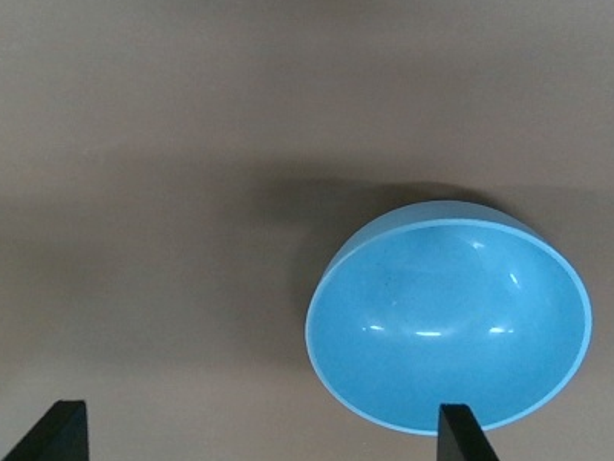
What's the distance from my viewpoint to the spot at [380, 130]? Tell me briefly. 29.3 centimetres.
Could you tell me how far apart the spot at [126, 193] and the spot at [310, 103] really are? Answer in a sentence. I'd say 11.3 centimetres.
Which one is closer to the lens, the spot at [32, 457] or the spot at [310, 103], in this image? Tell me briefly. Looks like the spot at [32, 457].
